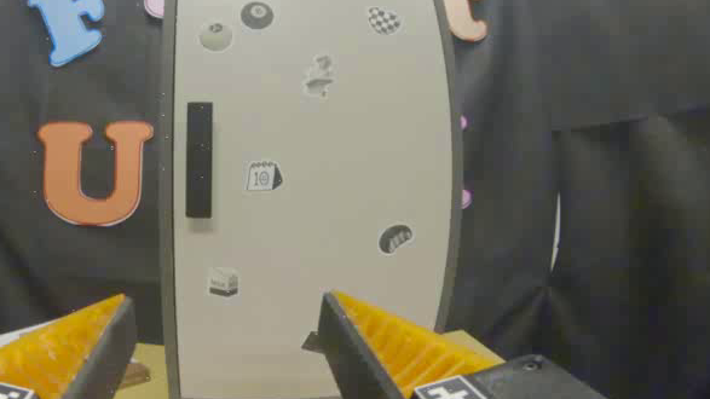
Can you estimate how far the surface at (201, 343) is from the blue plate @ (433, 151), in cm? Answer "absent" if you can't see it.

absent

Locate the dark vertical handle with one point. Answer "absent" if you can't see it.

(200, 158)

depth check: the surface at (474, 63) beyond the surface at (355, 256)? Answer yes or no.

yes

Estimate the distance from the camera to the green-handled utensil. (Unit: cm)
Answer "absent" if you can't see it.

absent

